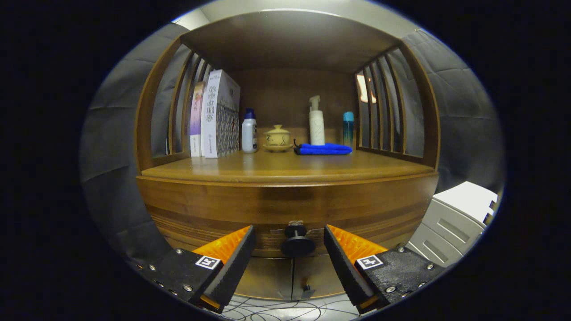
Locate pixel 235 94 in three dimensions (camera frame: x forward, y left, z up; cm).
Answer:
(37.3, 16.4, 25.0)

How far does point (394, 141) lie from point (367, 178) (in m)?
0.230

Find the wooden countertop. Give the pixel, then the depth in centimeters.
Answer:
[286, 167], 21.0 centimeters

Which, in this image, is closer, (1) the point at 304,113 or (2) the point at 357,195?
(2) the point at 357,195

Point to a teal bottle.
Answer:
(347, 128)

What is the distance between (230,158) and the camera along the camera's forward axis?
0.288m

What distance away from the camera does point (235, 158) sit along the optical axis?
295mm

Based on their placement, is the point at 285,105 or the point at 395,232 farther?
the point at 285,105

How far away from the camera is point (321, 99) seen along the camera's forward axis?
0.461 metres

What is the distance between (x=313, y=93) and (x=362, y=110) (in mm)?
187

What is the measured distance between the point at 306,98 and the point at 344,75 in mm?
205

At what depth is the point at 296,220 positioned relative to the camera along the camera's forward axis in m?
0.167

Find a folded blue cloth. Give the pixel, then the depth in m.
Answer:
(324, 149), 0.337 m

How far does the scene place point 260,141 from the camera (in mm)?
481

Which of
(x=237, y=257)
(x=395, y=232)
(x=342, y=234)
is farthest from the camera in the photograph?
(x=395, y=232)

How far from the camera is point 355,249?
87 millimetres

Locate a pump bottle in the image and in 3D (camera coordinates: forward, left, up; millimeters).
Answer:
(316, 121), at (399, -79, 150)

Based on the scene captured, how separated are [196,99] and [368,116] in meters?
0.523

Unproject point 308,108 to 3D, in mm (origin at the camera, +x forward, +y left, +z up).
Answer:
(467, -66, 230)

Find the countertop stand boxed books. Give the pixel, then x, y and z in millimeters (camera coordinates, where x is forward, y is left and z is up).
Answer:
[218,113], at (283, 161, 136)

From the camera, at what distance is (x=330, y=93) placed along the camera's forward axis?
45.5 centimetres

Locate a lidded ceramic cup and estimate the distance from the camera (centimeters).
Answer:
(277, 137), 36.8 centimeters

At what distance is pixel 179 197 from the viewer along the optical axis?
15.7 cm
